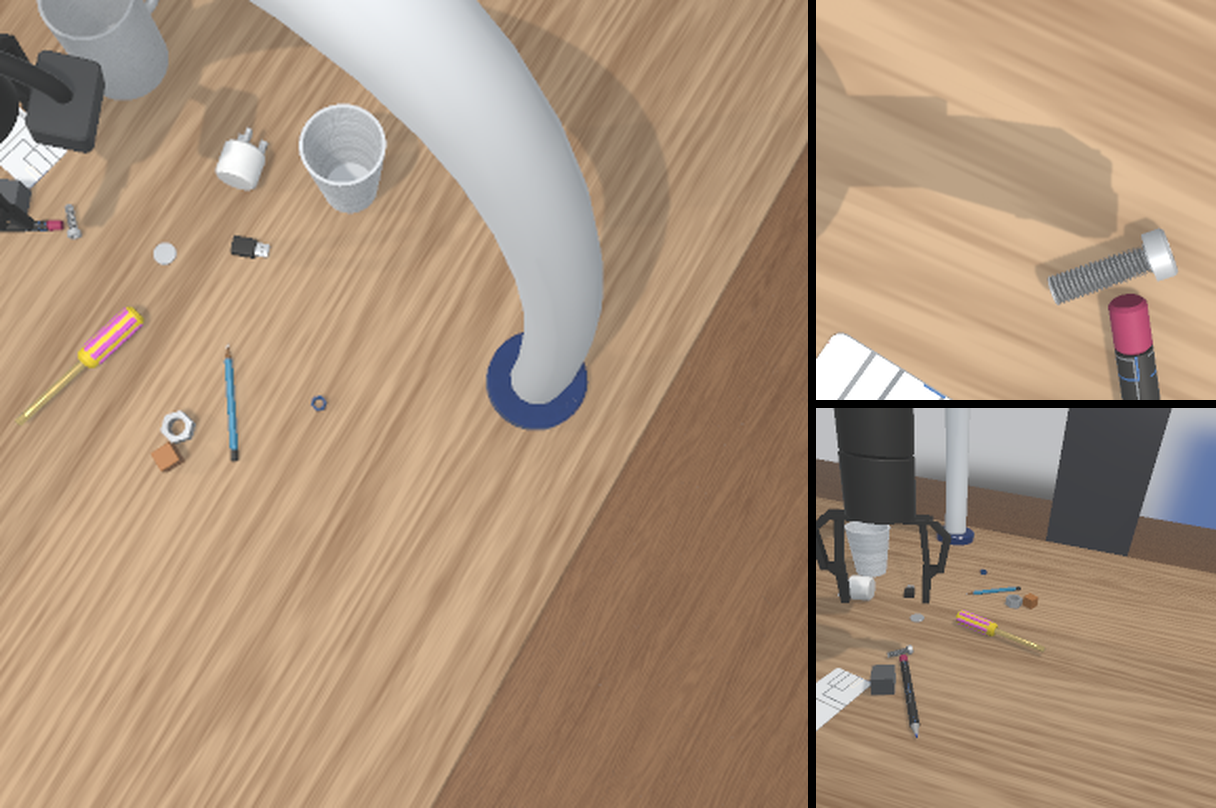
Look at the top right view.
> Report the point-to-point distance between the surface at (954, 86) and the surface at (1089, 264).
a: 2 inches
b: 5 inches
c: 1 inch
a
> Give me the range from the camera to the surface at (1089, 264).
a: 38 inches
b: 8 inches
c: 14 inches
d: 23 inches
b
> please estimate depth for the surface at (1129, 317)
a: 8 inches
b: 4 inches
a
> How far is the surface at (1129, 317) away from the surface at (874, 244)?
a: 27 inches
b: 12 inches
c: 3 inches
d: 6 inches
c
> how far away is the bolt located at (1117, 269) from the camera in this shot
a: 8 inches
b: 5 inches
a
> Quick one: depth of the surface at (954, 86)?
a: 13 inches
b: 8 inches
b
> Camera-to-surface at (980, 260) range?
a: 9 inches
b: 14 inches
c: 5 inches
a
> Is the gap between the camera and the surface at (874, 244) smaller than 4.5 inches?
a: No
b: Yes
a
